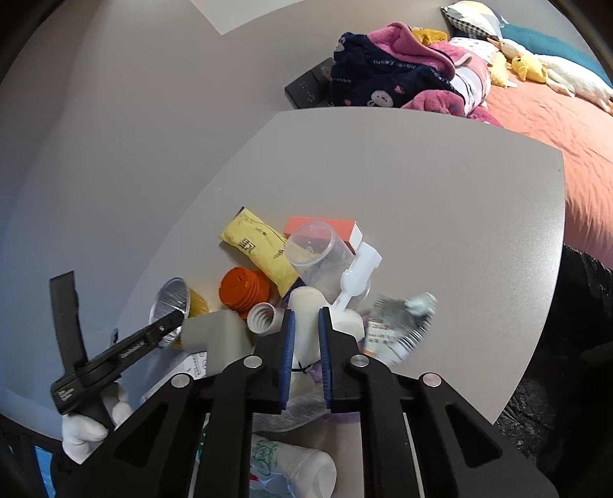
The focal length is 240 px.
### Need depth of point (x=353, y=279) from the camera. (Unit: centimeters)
~13.4 centimeters

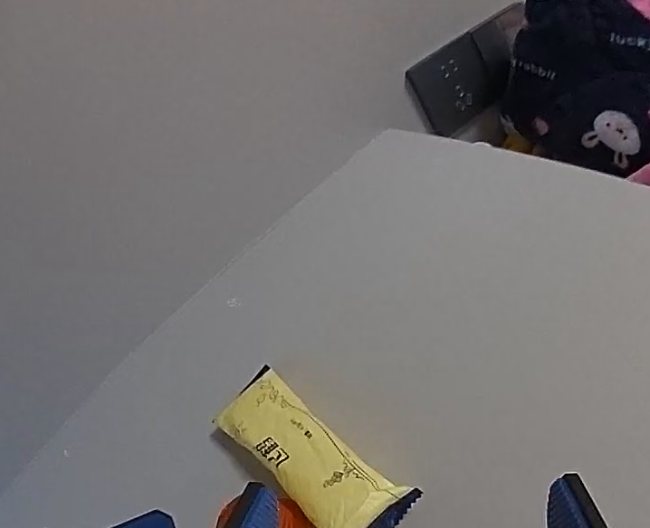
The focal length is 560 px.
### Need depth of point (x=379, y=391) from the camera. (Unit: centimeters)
~28.4 centimeters

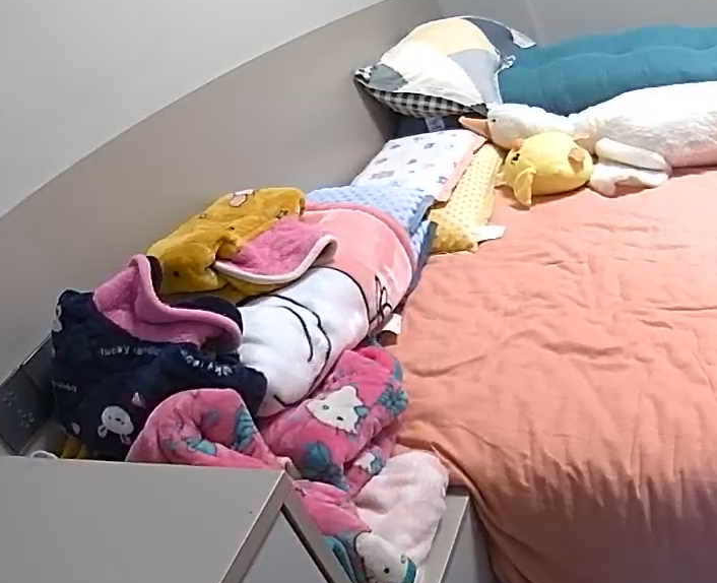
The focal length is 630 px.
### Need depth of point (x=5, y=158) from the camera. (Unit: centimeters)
~77.1 centimeters

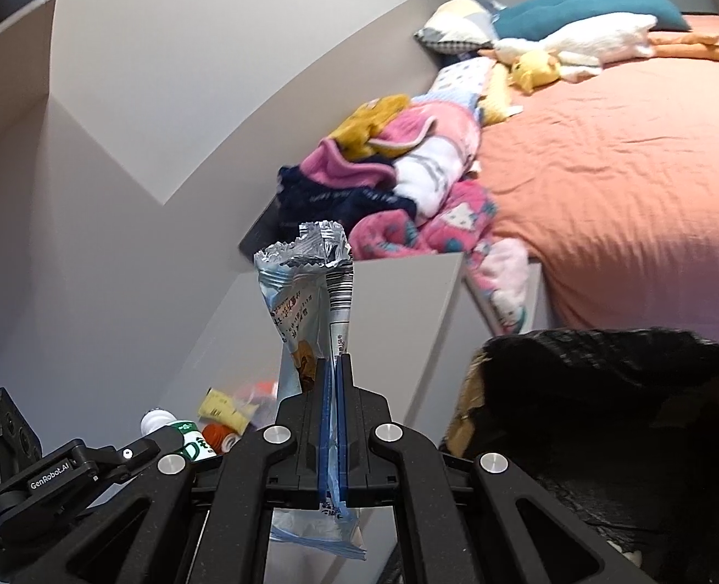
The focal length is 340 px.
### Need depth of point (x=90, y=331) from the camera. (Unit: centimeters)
~45.3 centimeters

